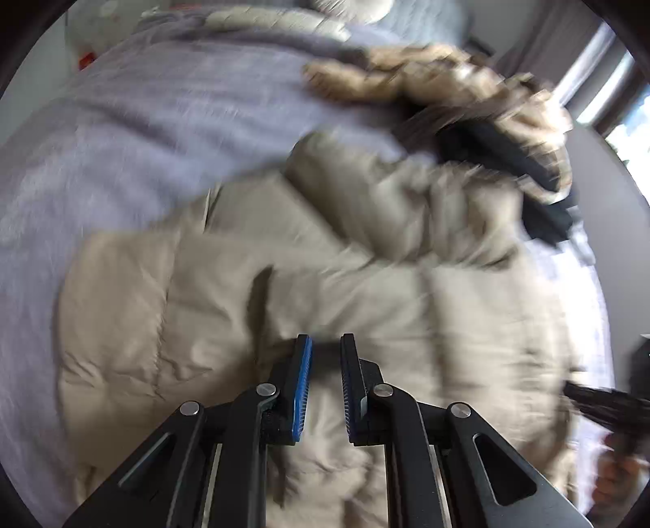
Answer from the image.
Question: Which has the lower depth value, the point at (256, 134) or the point at (316, 164)?
Answer: The point at (316, 164)

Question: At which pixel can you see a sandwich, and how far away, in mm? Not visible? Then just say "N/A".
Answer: N/A

